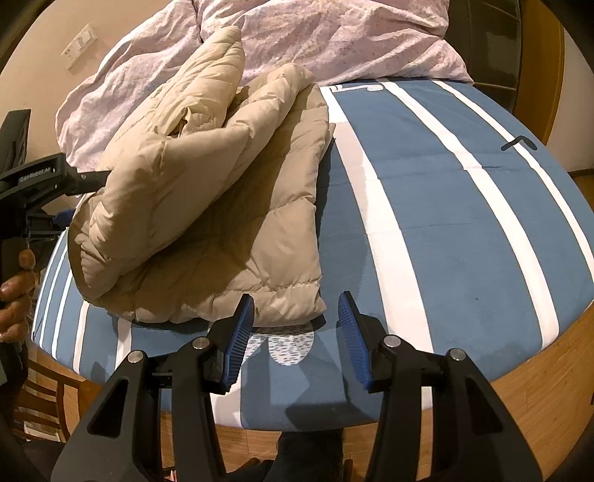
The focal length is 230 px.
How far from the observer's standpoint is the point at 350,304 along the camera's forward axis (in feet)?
0.33

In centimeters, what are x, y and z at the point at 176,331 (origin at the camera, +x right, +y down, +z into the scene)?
(-10.6, 8.2, 17.0)

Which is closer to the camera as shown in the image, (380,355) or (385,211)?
(380,355)

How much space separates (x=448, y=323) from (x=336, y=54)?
0.46m

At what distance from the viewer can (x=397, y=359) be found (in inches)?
2.50

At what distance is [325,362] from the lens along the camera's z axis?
5.20 inches

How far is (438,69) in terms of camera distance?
1.030 ft

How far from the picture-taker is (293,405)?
0.391ft

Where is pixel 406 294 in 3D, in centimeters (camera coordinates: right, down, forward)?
(7.7, 3.9, 14.2)

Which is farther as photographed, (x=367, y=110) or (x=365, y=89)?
(x=365, y=89)

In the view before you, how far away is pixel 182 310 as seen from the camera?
0.494ft

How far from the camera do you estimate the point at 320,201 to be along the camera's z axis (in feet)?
0.69

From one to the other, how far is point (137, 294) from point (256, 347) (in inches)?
4.37

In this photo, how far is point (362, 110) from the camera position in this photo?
295 mm

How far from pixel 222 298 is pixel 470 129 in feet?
1.20

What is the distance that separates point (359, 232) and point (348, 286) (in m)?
0.05

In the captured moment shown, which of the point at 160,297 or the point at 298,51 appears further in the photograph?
the point at 298,51
